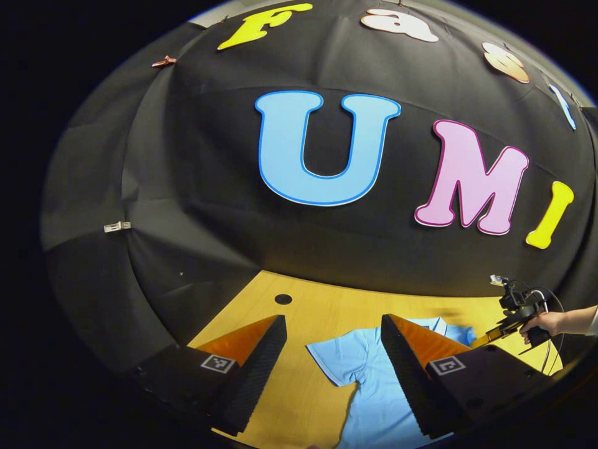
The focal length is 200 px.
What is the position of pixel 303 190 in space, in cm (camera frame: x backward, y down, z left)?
(-45.0, -8.9, -0.8)

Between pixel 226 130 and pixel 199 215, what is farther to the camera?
pixel 199 215

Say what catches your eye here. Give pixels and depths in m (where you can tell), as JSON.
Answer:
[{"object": "black cloth wall", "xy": [187, 187], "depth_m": 0.549}, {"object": "small metal clip", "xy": [116, 227]}, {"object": "reddish clip", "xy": [163, 62]}]

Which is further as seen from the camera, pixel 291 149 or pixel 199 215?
pixel 199 215

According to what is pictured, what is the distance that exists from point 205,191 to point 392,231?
20.88 inches

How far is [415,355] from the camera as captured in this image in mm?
67

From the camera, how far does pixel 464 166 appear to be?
312 millimetres

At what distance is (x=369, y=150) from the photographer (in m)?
0.371

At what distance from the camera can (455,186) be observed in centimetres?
33.9

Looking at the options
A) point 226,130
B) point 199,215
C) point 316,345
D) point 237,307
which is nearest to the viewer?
point 316,345

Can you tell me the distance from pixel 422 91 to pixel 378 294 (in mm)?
692

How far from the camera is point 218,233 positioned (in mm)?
589

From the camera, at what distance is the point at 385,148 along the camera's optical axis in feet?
1.182

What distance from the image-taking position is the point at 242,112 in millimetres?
408

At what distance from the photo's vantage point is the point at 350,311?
20.14 inches

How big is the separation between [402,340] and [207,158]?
0.593m

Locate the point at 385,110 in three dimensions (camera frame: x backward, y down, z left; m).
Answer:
(-0.323, -0.279, -0.168)

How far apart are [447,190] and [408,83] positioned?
0.307 meters
